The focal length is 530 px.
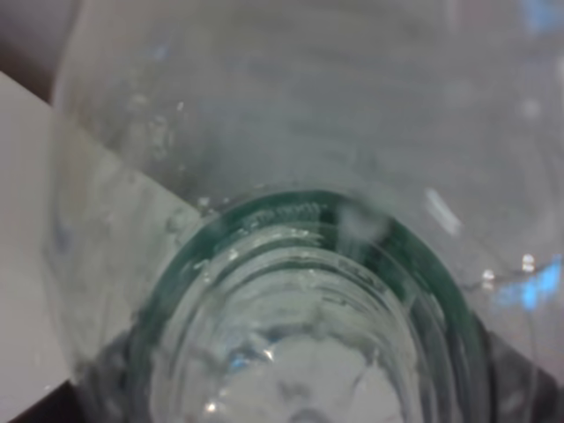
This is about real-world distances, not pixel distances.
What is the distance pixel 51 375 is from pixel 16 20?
0.18m

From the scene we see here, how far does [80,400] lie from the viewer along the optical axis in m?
0.08

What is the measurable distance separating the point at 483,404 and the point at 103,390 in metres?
0.06

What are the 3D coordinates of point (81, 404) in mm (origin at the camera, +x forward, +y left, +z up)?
(81, 30, -28)

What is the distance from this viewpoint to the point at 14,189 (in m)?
0.23

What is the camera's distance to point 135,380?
92 mm

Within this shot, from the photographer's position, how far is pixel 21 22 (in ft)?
0.89

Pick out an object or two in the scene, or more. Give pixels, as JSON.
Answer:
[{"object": "bottle", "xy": [308, 265]}]

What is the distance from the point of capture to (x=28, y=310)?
0.22 metres

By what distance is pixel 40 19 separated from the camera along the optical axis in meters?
0.27

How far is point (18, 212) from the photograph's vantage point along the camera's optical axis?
0.762 ft

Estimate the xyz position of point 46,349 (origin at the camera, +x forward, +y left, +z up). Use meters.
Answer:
(0.221, 0.096, -0.055)

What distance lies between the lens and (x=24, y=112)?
249 millimetres
